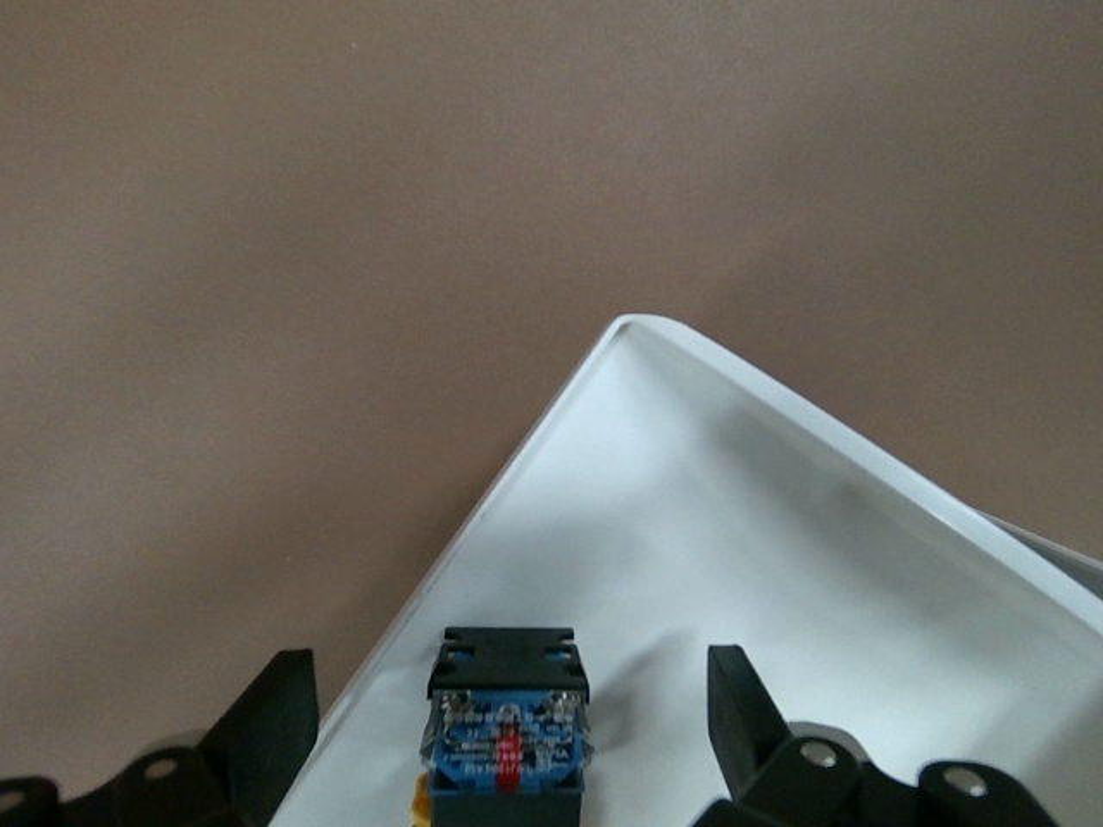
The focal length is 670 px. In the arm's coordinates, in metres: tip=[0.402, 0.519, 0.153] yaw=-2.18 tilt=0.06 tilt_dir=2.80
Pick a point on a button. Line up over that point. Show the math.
Button: pixel (509, 733)
Where the gripper would land: (511, 658)
Error right in the picture ≈ 0.000 m
Error up in the picture ≈ -0.004 m
Picture right, in the arm's axes = (cos(yaw), sin(yaw)) = (cos(-2.18), sin(-2.18)) = (-0.572, -0.820)
Picture up, in the arm's axes = (-sin(yaw), cos(yaw)) = (0.820, -0.572)
Move = error right × picture right + error up × picture up = 0.000 × (-0.572, -0.820) + (-0.004) × (0.820, -0.572) = (-0.003, 0.002) m
New position = tip + move = (0.402, 0.519) + (-0.003, 0.002) = (0.399, 0.521) m
Length of the move = √((-0.003)² + 0.002²) = 0.004 m
Already lined up (within 0.02 m)? 0.004 < 0.02, so yes
